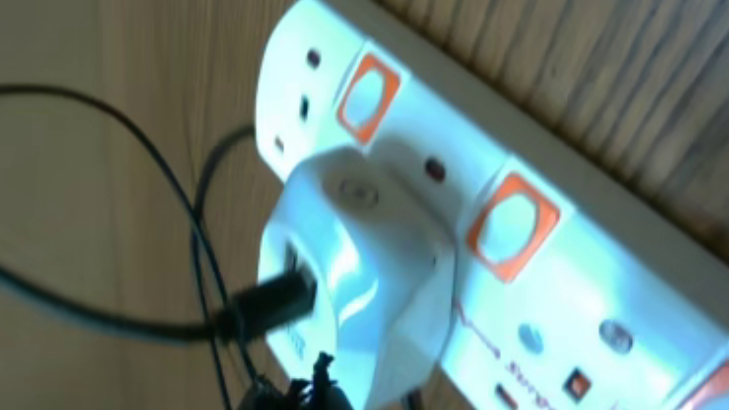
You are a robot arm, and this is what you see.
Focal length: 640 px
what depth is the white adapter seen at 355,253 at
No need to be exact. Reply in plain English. The depth of the white adapter seen at 355,253 is 14cm.
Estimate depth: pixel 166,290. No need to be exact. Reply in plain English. The range from the camera to pixel 166,290 is 46cm.
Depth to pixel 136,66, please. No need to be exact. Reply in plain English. Pixel 136,66 is at a depth of 39cm.
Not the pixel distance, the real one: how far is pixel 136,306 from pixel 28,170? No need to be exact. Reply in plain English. The segment joining pixel 136,306 and pixel 28,170 has a length of 15cm.
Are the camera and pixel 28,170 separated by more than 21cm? Yes
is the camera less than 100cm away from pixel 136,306 Yes
